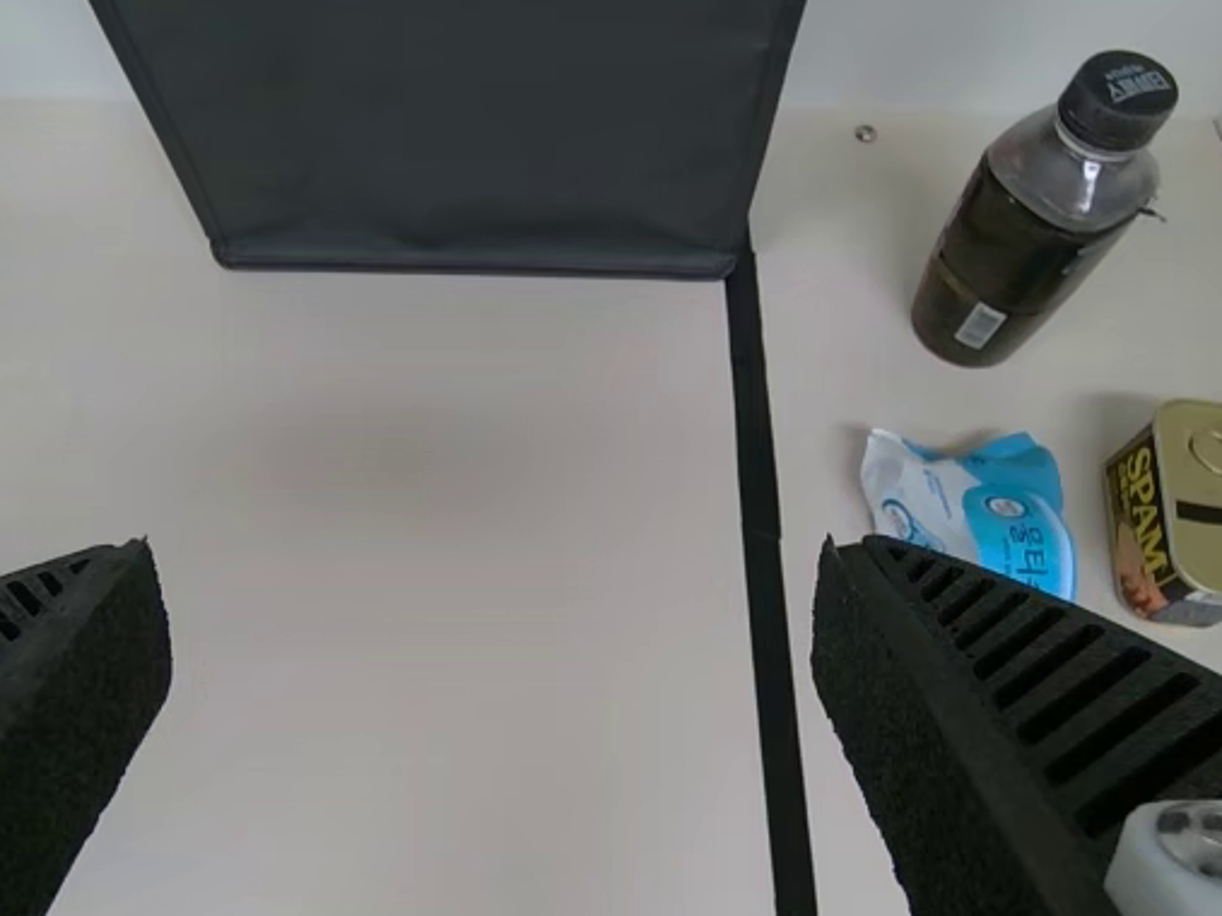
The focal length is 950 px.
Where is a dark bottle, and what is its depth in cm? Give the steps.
Pixel: (1027, 242)
Endpoints: (916, 334), (1173, 77)
Apparent size = √((1173 − 916)² + (334 − 77)²) = 363 px
Actual size ≈ 16.7 cm
Distance from the camera = focal length × actual size ÷ apparent size = 950 × 16.7 ÷ 363 = 43.7 cm
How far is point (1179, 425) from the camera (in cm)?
44.8
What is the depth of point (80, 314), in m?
0.520
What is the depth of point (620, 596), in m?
0.456
